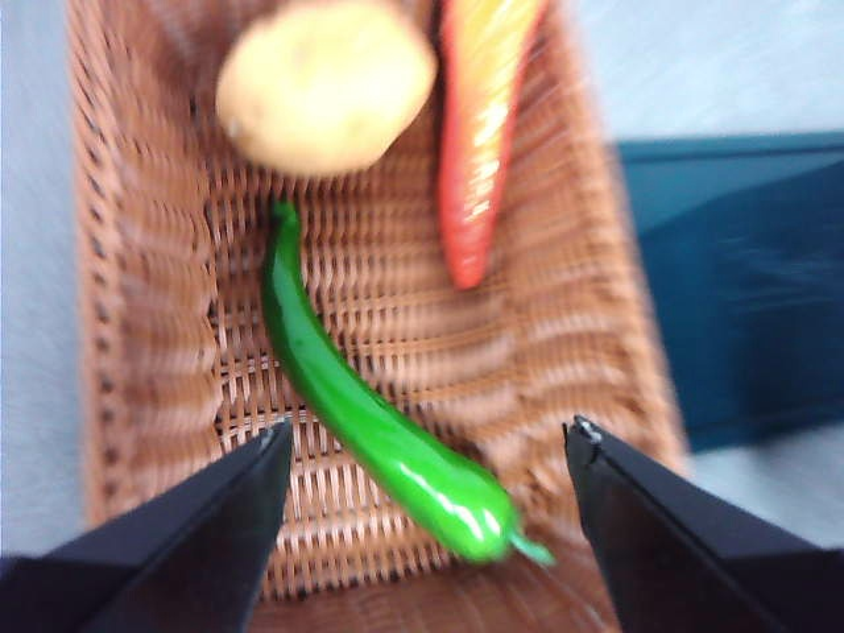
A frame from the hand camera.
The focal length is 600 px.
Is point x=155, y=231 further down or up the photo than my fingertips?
Up
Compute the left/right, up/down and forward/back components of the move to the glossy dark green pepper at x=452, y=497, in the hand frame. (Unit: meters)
Right by 0.007 meters, down by 0.066 meters, forward by 0.075 meters
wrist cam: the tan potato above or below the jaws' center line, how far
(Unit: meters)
Up by 0.074 meters
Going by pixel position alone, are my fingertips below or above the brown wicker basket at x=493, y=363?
Below
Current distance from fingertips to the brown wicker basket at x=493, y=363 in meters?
About 0.146 meters
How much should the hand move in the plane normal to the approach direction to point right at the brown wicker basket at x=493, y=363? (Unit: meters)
Right by 0.027 meters, down by 0.042 meters
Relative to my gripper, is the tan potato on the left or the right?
Left
